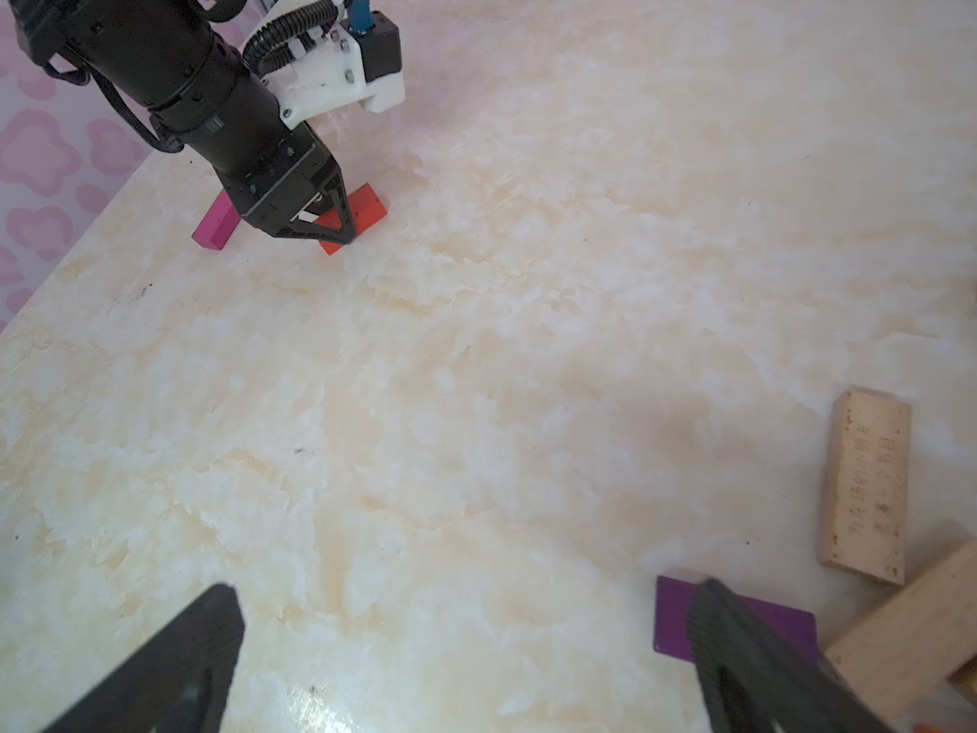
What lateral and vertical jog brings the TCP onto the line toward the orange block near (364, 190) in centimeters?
left 7.9; up 2.8

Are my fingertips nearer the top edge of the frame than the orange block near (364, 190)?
no

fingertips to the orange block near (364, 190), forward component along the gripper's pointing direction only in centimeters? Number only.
33.0

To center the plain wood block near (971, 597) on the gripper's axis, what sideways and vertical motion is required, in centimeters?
right 19.7; down 7.0

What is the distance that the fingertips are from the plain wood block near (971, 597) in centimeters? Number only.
21.6

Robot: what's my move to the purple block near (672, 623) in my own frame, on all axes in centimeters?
right 9.4; down 10.3; forward 6.7

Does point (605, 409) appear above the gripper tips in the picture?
yes

